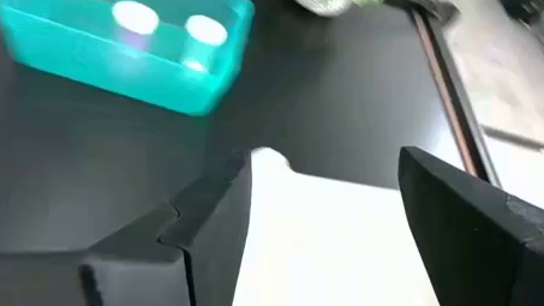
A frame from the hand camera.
<question>Gripper needs to face the white cap at 135,16. What's the shift across and up/down? Tell me briefly.</question>
<answer>Go 146 millimeters left and 10 millimeters up.</answer>
<question>How deep is the white cap at 135,16 relative to the fingertips, in the gripper's pointing direction? Tell me briefly.</question>
<answer>That'd be 232 millimeters.</answer>
